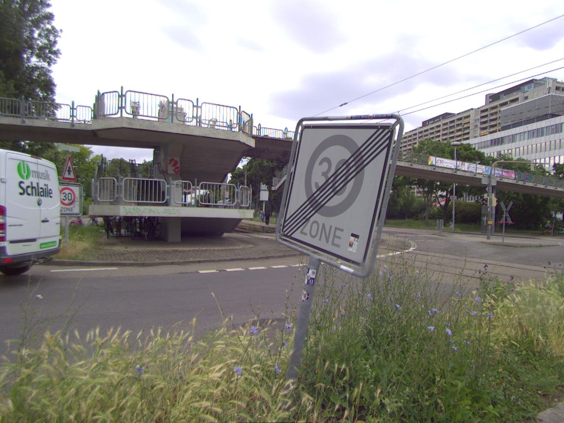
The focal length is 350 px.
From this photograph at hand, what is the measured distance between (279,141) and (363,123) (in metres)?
21.6

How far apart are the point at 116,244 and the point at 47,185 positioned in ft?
20.4

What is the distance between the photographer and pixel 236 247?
12.8 m

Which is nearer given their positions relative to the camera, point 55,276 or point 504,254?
point 55,276

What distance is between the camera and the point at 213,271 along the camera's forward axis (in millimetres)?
8550

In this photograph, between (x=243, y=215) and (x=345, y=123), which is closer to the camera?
(x=345, y=123)

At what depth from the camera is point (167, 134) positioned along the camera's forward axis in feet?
42.6

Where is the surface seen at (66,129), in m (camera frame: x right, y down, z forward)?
(-11.88, -4.35, 19.02)

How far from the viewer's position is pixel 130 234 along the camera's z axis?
50.3 feet

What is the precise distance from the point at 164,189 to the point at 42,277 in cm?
819

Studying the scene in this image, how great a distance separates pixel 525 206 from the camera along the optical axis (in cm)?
5563

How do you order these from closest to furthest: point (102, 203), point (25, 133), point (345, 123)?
point (345, 123) < point (102, 203) < point (25, 133)

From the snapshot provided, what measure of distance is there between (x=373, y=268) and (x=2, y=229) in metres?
8.11

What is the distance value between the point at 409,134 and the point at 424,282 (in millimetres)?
6546

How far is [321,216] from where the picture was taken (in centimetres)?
228

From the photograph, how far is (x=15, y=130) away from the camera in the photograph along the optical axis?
60.7 feet

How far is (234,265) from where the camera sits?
9381 mm

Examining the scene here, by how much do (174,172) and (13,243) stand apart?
954 cm

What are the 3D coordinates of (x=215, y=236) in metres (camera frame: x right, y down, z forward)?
(-3.25, 1.15, 16.80)

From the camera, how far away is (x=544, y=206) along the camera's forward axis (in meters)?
54.9

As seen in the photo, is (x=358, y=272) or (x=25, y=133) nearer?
(x=358, y=272)

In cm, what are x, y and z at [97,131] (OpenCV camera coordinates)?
(-673, -280, 1264)

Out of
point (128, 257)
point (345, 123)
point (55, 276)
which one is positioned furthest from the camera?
point (128, 257)
